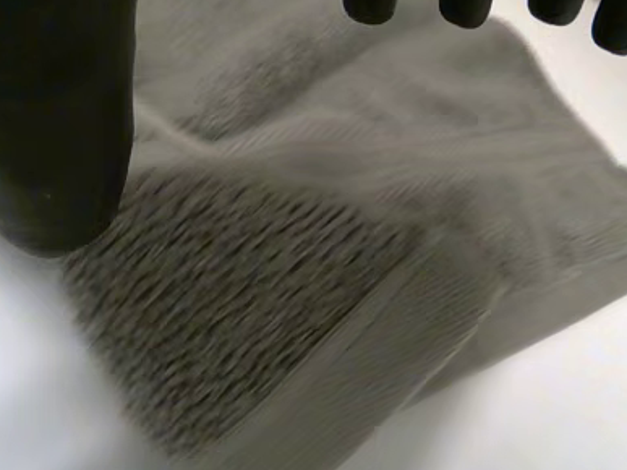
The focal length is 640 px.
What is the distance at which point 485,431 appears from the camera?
19.9 cm

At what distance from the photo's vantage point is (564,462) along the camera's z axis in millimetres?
203

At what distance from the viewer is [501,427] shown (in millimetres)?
202

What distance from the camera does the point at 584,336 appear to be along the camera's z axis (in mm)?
244

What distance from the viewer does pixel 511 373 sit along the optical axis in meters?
0.217

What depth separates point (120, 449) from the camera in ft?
0.535
